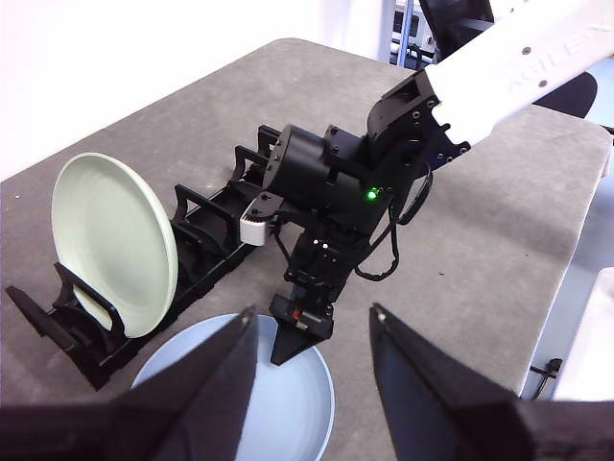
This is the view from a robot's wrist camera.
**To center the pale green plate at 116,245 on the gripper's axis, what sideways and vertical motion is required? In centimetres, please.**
left: 21.9 and down: 11.3

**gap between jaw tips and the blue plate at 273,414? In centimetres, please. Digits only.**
34.0

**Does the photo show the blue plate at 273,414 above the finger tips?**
no

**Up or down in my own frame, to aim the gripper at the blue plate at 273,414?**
down

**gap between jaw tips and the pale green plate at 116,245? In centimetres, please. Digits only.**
41.5

